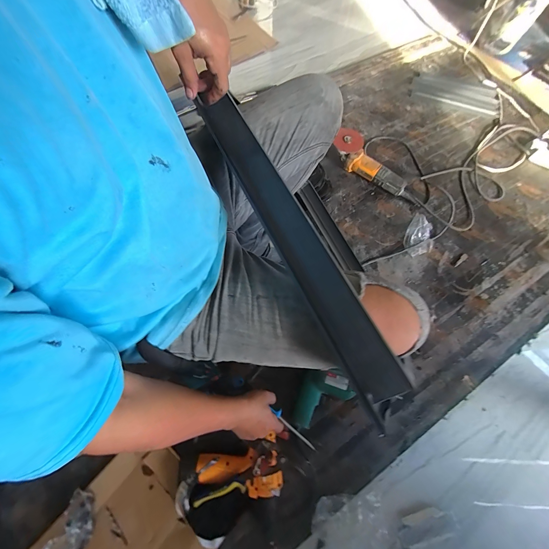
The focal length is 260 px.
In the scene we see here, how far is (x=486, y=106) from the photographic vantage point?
1100 millimetres

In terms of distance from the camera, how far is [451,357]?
27.05 inches

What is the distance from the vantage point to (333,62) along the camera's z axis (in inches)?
48.90

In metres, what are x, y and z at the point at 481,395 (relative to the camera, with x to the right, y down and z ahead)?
(0.532, 0.309, 0.666)

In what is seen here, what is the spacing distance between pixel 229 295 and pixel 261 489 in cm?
43.4

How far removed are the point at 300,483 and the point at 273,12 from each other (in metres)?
2.170

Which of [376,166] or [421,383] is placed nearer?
[421,383]

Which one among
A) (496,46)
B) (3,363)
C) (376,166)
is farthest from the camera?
(496,46)

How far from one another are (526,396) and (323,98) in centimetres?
85.8

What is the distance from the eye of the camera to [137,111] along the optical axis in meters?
0.214

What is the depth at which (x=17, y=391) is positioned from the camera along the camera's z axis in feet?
0.493

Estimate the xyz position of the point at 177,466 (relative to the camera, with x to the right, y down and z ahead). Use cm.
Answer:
(-21.4, 42.1, 56.9)

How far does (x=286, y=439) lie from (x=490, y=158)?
123.4 centimetres

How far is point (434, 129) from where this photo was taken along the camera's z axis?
1.063 m

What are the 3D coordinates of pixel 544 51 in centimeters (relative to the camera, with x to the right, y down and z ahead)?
(129.8, -107.0, 124.7)

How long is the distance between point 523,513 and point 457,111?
1.338m

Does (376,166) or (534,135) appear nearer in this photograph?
(376,166)

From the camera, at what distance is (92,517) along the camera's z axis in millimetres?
511

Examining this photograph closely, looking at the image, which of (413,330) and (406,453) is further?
(406,453)

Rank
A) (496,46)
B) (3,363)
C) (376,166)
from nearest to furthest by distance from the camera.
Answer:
(3,363)
(376,166)
(496,46)

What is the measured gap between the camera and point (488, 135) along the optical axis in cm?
101.9

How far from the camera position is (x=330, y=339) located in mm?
282

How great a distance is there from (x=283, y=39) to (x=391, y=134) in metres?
1.075
